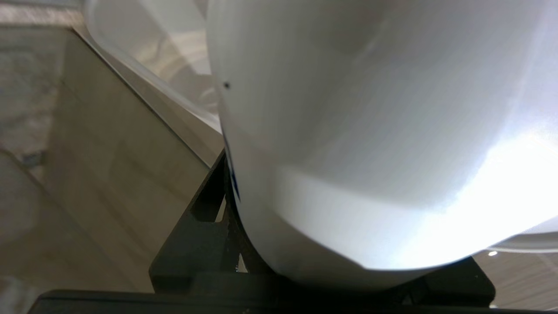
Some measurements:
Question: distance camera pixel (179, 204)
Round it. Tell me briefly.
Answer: 33 inches from the camera.

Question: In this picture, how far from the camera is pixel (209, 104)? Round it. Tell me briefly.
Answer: The depth is 11 inches.

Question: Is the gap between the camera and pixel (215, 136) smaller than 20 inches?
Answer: no

